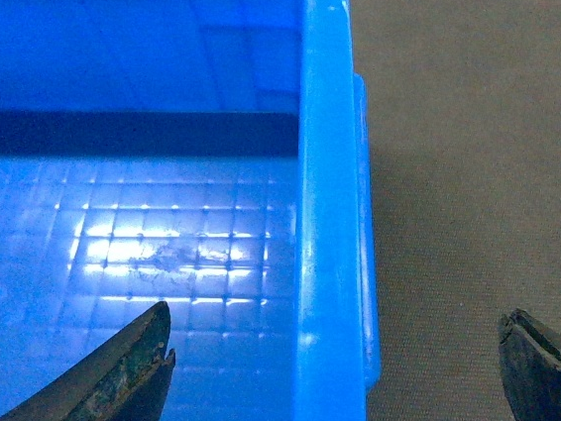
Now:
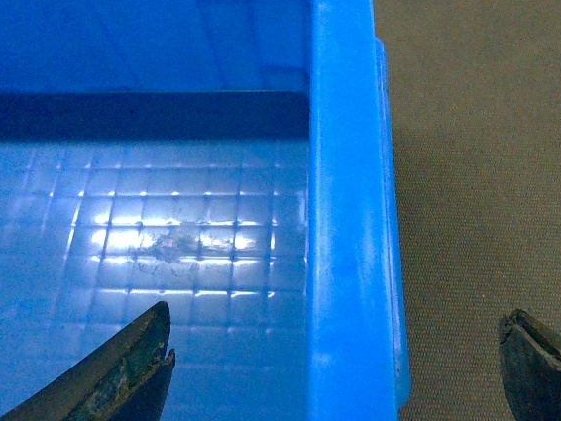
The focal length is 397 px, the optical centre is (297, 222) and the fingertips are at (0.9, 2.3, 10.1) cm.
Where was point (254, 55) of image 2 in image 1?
[250, 80]
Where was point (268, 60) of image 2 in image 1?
[263, 85]
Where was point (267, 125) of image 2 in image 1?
[261, 144]
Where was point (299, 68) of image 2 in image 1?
[292, 92]
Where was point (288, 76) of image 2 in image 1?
[282, 99]
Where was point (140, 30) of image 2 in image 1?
[144, 53]
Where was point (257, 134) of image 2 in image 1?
[252, 152]
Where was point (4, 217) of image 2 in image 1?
[11, 228]
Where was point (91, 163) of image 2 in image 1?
[95, 178]
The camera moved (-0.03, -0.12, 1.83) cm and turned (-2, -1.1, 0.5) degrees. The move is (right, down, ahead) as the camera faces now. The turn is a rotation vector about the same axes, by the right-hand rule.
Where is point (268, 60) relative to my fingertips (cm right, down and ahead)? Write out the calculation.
Match in image 1: (263, 85)
Lens distortion: small, but there's too little parallax to triangulate reliably
Depth ≈ 25.9 cm
Right of the camera ≈ -2.0 cm
Down from the camera ≈ -10.7 cm
Offset = (right, down, depth) - fingertips = (-2.0, -10.7, 25.9) - (0.9, 2.3, 10.1) = (-2.9, -13.0, 15.8) cm
Between the fingers? no
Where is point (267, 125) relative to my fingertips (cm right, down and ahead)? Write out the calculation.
Match in image 1: (261, 144)
Lens distortion: small
Corrected for the turn = (261, 144) rotated by (2, 1.1, -0.5) degrees = (268, 130)
Shift in y = 130 - 125 = 5 px, too small to triangulate
Depth ≈ 27.9 cm
Right of the camera = (x - centre x) × depth / focal length = (267 - 297) × 27.9 / 397 = -2.1 cm
Down from the camera = (y - centre y) × depth / focal length = (125 - 222) × 27.9 / 397 = -6.8 cm
Offset = (right, down, depth) - fingertips = (-2.1, -6.8, 27.9) - (0.9, 2.3, 10.1) = (-3.0, -9.1, 17.8) cm
Between the fingers? no
